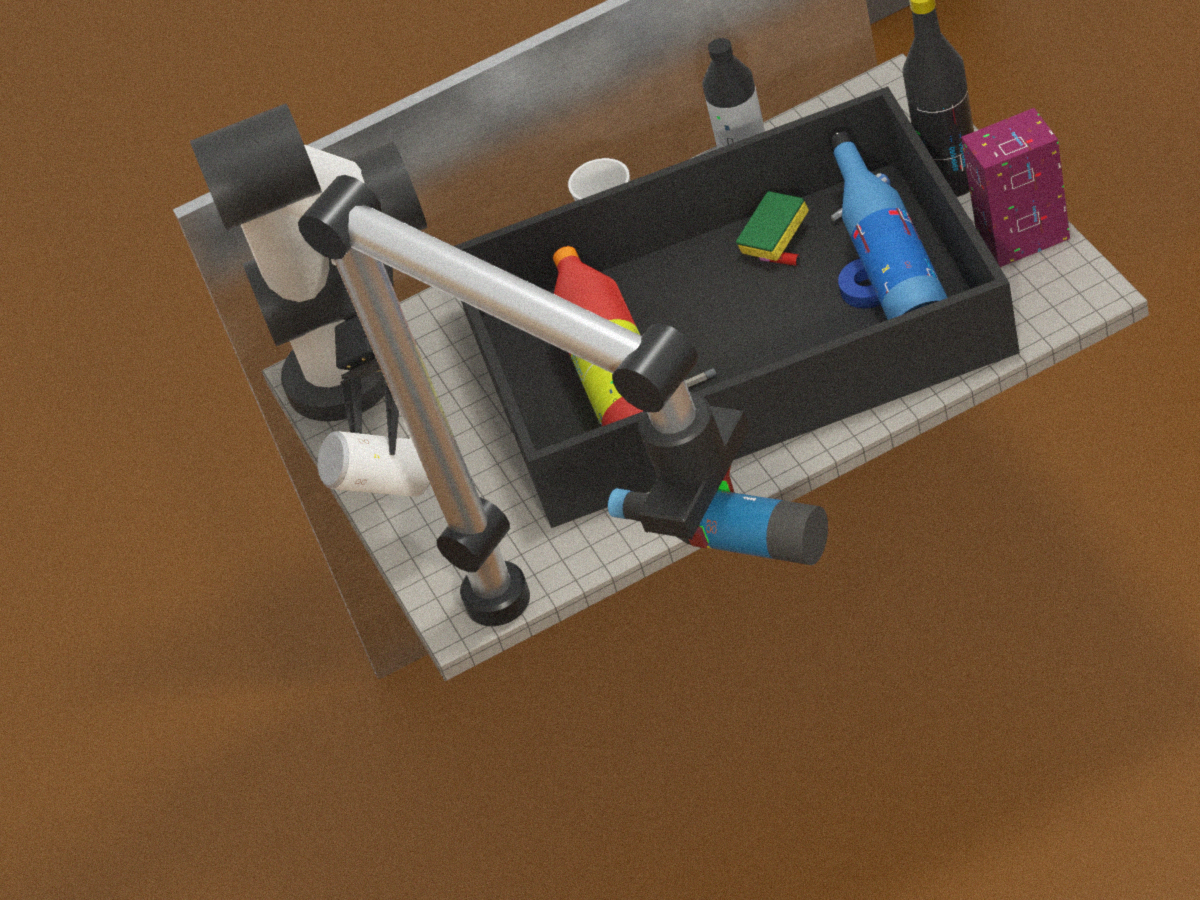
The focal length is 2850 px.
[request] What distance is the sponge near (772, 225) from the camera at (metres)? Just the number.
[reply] 3.59
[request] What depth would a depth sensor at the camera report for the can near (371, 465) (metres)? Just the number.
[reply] 3.25
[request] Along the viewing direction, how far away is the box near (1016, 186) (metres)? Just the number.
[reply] 3.44
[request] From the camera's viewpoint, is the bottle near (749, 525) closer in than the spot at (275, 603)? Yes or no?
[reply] yes
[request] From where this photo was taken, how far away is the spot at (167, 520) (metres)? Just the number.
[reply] 4.63
